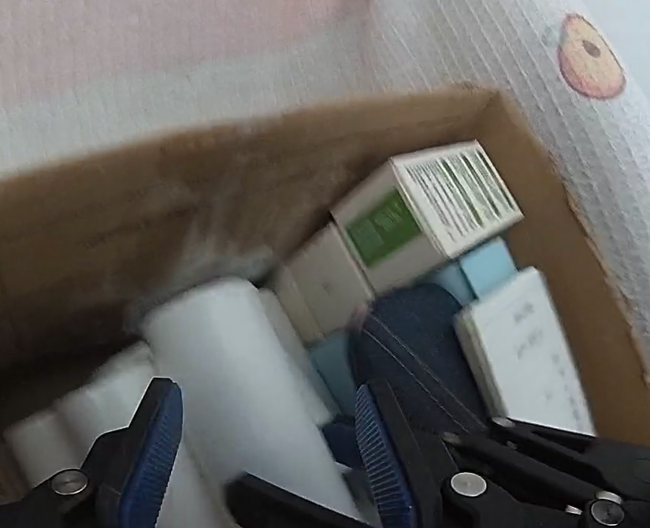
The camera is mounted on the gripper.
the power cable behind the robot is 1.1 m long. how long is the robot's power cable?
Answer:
1.1 m
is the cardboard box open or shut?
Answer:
it's open
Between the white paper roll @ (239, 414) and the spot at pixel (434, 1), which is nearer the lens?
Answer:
The white paper roll @ (239, 414)
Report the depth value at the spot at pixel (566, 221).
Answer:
211 millimeters
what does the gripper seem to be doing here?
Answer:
it seems to be reaching into a container to pick something out.
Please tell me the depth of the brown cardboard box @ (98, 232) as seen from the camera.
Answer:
125 millimeters
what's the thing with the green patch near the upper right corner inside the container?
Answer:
it's a small white box with a green panel and dark stripes on it.
